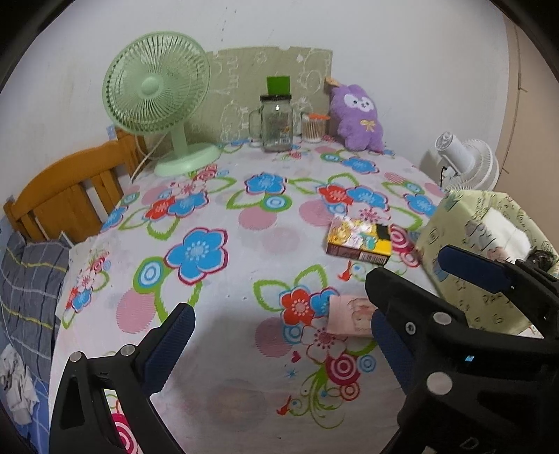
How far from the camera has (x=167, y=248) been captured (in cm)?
25.7

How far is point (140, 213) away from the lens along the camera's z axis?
0.321m

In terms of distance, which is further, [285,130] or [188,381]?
[285,130]

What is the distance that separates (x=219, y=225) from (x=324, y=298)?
17.0 cm

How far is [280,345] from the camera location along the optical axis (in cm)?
17.0

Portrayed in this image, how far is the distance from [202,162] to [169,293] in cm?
33.4

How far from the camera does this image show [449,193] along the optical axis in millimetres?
165

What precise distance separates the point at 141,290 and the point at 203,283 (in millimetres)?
81

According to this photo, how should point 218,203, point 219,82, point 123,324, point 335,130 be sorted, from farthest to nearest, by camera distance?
point 335,130
point 219,82
point 218,203
point 123,324

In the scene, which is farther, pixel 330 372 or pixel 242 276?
pixel 242 276

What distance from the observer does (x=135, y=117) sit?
0.276m

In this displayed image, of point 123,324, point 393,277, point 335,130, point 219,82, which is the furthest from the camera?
point 335,130

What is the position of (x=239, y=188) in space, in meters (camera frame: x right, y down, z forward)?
(-0.072, -0.097, 0.358)

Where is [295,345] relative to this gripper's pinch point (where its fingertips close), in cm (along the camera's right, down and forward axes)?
(1.1, 5.2, 3.9)

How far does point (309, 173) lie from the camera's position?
393mm

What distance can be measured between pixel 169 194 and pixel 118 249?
15.0 centimetres

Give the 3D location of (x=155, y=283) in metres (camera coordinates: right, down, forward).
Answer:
(-0.146, 0.045, 0.216)

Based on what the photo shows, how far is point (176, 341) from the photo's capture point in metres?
0.086

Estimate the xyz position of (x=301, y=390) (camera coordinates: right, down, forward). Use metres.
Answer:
(0.016, 0.115, 0.140)

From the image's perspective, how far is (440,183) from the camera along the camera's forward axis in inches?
24.41

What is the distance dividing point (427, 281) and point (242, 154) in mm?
455

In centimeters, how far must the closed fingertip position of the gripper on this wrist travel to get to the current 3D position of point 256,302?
7.8

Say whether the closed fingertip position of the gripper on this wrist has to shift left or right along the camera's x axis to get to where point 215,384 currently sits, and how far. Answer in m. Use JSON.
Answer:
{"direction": "left", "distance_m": 0.054}

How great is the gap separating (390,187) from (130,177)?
2.364 ft

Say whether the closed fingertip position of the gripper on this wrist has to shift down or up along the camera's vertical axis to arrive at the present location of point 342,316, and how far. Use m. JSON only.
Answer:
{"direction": "down", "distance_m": 0.029}

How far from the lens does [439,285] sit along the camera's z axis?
7.52 inches

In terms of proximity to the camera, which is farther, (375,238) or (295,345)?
(375,238)
